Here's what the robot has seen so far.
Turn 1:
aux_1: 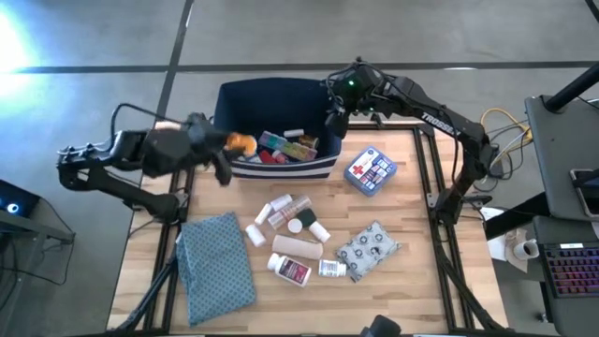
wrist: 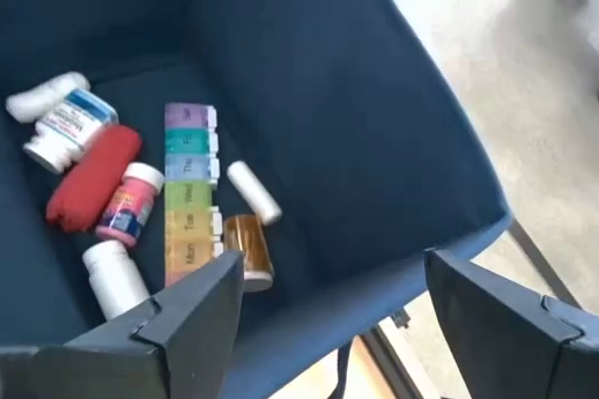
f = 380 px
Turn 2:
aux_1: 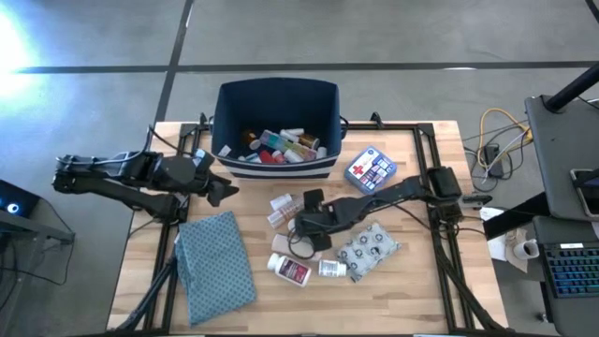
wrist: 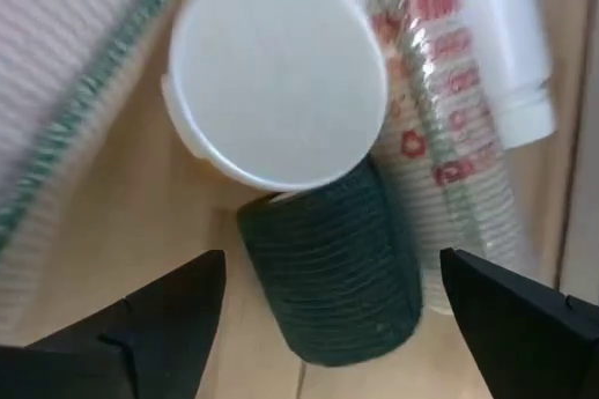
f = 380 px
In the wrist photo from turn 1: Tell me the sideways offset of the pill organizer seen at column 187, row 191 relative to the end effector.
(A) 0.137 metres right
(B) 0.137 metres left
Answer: B
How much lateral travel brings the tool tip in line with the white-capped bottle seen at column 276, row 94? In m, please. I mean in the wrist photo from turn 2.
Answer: 0.017 metres left
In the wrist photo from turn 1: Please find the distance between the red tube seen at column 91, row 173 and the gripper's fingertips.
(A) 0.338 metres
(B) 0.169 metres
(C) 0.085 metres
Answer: A
